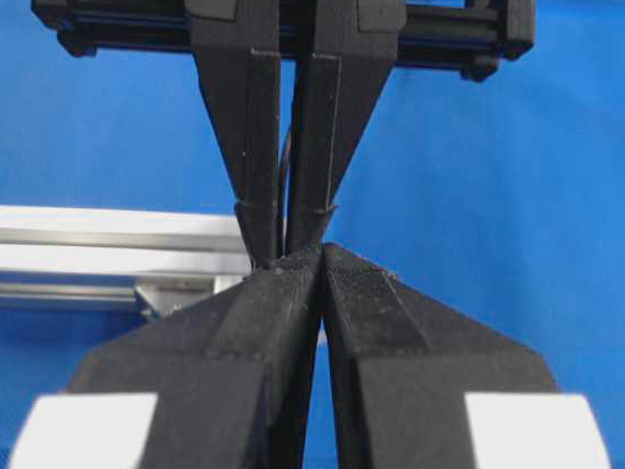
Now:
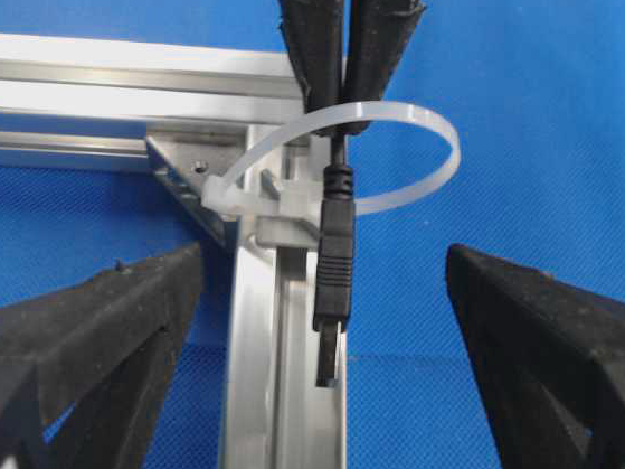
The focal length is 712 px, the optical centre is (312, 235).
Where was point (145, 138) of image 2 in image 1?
[134, 287]
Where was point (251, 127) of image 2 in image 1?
[217, 277]
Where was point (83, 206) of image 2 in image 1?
[82, 340]
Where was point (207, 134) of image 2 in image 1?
[182, 283]
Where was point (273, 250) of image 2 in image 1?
hidden
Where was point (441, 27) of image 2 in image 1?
[372, 183]
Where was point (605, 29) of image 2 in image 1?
[506, 181]
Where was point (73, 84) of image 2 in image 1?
[77, 246]
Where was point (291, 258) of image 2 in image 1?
hidden
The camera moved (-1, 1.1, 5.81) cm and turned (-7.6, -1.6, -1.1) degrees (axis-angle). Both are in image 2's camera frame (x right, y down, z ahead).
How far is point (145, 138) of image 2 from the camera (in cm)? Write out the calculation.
In image 1: (134, 287)
Lens distortion: small
Without the rotation = (134, 287) rotated by (7.6, 1.6, 1.1) degrees = (155, 189)
Disparity in y = 189 − 138 = 51 px
Pixels from centre = 189 − 235 = -46 px
Depth = (focal length × move down − pixels from centre × move ahead) / disparity = (712 × 1.1 − (-46) × 5.81) / 51 = (783.2 − (-267.26)) / 51 = 1050.46 / 51 = 20.6 cm
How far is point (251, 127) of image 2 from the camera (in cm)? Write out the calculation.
In image 1: (217, 277)
Lens distortion: small
Without the rotation = (217, 277) rotated by (7.6, 1.6, 1.1) degrees = (237, 181)
Disparity in y = 181 − 127 = 54 px
Pixels from centre = 181 − 235 = -54 px
Depth = (focal length × move down − pixels from centre × move ahead) / disparity = (712 × 1.1 − (-54) × 5.81) / 54 = (783.2 − (-313.74)) / 54 = 1096.94 / 54 = 20.3 cm
